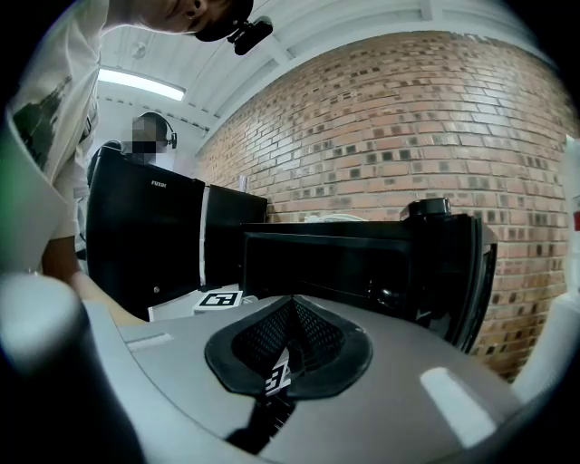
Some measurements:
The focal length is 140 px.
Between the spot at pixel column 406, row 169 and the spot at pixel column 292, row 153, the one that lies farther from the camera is the spot at pixel column 292, row 153.
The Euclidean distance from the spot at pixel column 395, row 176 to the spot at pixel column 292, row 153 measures 21.6 in.
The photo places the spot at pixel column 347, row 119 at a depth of 20.9 in.
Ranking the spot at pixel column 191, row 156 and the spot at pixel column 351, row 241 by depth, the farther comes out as the spot at pixel column 191, row 156.
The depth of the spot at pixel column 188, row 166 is 83.8 in.
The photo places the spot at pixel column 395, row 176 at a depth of 16.8 in.
